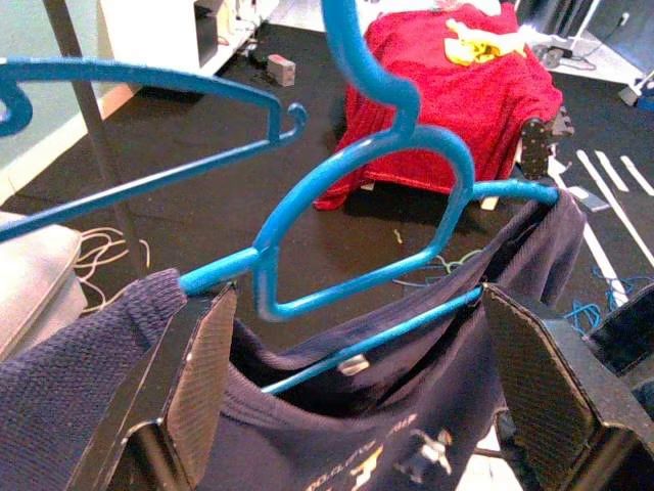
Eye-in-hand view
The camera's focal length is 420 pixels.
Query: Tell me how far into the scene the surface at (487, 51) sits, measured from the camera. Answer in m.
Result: approx. 1.237 m
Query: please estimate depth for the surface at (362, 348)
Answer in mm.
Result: approx. 200 mm
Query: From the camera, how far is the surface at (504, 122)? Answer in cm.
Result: approx. 114.0 cm
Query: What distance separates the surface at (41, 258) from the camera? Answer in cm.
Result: approx. 70.8 cm
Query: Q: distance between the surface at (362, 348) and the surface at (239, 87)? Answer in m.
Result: approx. 0.143 m
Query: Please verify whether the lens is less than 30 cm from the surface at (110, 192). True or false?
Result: true
